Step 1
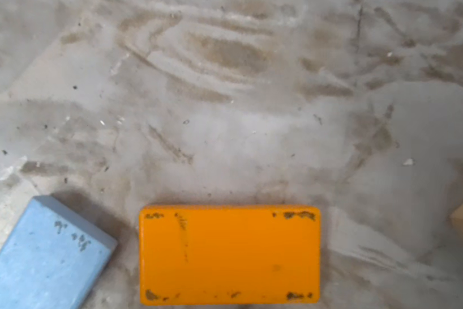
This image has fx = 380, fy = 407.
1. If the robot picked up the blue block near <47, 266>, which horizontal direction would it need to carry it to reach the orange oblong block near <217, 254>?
Right.
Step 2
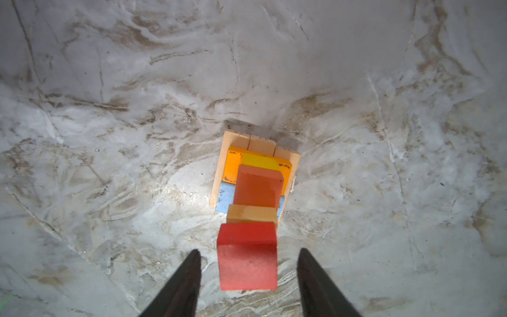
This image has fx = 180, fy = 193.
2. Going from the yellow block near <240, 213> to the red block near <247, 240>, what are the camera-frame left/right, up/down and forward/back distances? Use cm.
0.4 cm right; 0.8 cm down; 1.8 cm back.
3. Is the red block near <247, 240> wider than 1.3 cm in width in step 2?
Yep.
